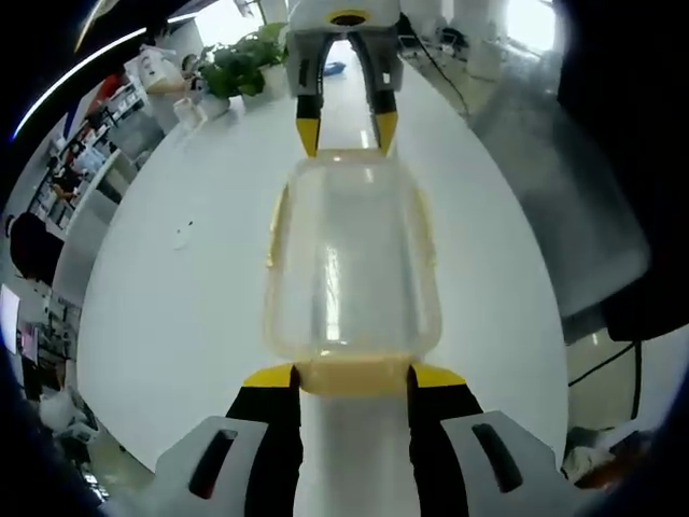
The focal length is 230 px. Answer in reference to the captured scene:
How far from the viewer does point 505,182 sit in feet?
1.036

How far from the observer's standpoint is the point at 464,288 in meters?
0.249

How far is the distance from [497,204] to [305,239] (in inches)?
11.59

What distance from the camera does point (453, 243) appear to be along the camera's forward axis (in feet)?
0.909

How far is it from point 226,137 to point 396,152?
48.7 centimetres

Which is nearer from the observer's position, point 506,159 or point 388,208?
point 388,208

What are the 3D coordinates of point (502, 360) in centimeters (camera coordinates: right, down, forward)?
(17.4, 11.7, 20.2)

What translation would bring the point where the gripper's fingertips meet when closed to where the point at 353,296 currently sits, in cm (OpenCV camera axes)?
(0.5, -1.8, 7.1)

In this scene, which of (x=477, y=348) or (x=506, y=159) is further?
(x=506, y=159)

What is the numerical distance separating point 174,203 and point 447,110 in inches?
27.58

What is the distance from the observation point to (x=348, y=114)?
46.0cm

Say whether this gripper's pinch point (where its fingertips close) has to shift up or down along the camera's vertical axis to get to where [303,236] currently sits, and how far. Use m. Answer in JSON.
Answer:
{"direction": "up", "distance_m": 0.071}

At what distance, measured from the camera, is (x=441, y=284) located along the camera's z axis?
0.255 m

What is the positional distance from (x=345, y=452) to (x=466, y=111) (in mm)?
682

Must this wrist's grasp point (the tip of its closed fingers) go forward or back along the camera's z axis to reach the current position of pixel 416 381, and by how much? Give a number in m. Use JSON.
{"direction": "back", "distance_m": 0.039}

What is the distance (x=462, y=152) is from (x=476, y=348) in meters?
0.340

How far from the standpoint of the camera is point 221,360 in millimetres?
243

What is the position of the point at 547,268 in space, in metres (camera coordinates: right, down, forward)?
(0.287, 0.014, 0.241)

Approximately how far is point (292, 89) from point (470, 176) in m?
0.308

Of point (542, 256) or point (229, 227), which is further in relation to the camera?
point (229, 227)

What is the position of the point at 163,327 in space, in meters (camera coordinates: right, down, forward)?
(-0.315, 0.116, 0.273)

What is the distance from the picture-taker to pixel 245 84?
0.508m

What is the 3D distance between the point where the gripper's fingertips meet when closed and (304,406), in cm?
15.0

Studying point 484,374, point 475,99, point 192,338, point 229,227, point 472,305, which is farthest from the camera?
point 475,99

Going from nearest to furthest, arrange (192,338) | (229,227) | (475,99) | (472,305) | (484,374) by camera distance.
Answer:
(484,374), (472,305), (192,338), (229,227), (475,99)

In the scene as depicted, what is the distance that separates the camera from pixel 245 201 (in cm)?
36.3

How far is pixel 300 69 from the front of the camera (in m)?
0.140
